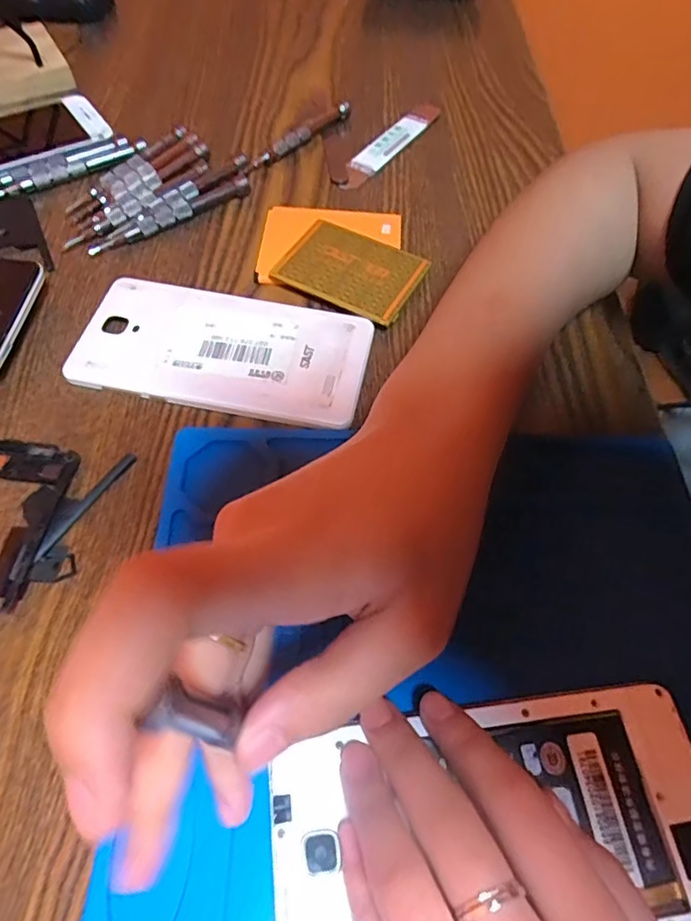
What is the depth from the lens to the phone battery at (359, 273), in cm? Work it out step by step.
Opposite edges: (292, 247), (410, 296)
True span across the view ≈ 7.2 cm
Span in pixels = √((410 − 292)² + (296 − 247)²) = 128 px
Focal length ≈ 560 px
Distance = focal length × true span / span in pixels = 560 × 7.2 / 128 = 31.5 cm
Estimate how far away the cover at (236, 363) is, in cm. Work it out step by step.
Opposite edges: (85, 327), (365, 375)
True span across the view ≈ 14.3 cm
Span in pixels = √((365 − 85)² + (375 − 327)²) = 284 px
Distance = focal length × true span / span in pixels = 560 × 14.3 / 284 = 28.2 cm
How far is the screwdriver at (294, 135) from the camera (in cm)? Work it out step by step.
Opposite edges: (247, 169), (350, 105)
True span across the view ≈ 8.1 cm
Span in pixels = √((350 − 247)² + (169 − 105)²) = 121 px
Distance = focal length × true span / span in pixels = 560 × 8.1 / 121 = 37.5 cm
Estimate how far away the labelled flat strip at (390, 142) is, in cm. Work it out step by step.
Opposite edges: (340, 187), (434, 106)
True span across the view ≈ 8.5 cm
Span in pixels = √((434 − 340)² + (187 − 106)²) = 124 px
Distance = focal length × true span / span in pixels = 560 × 8.5 / 124 = 38.4 cm
